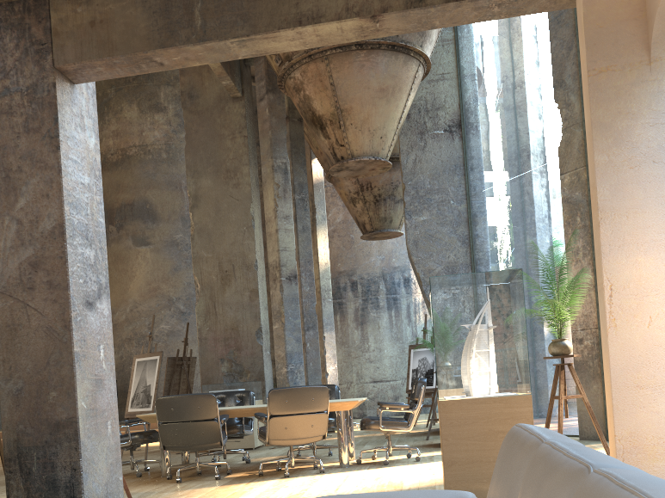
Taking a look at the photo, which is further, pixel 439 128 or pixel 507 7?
pixel 439 128

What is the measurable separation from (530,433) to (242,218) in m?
10.9

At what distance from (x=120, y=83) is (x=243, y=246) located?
977cm

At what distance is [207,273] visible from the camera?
12520 millimetres

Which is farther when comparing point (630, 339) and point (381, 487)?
point (381, 487)

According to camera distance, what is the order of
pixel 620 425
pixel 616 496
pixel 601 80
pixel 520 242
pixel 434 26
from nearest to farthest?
1. pixel 616 496
2. pixel 620 425
3. pixel 601 80
4. pixel 434 26
5. pixel 520 242

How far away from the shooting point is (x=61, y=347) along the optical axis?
5.35 meters

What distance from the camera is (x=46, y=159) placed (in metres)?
5.59

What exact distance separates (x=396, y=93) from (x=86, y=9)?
487cm

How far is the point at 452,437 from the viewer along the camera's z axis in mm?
4899

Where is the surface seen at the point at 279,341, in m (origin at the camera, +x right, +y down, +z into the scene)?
(-0.80, 1.39, 11.37)

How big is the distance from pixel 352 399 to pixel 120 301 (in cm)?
1269

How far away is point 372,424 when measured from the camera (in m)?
7.77

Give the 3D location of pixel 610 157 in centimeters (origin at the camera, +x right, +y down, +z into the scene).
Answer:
(178, -56, 513)

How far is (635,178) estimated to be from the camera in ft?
16.7

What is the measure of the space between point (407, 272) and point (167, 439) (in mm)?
12165

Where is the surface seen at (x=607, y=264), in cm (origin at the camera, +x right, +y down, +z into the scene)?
(177, 11, 502)

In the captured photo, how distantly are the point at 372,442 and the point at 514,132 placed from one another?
129 ft

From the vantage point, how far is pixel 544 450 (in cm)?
157

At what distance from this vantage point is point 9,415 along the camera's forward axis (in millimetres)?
5312

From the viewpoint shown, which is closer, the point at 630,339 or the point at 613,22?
the point at 630,339

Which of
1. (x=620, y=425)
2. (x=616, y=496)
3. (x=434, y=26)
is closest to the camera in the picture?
(x=616, y=496)

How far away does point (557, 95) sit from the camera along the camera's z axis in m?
9.72
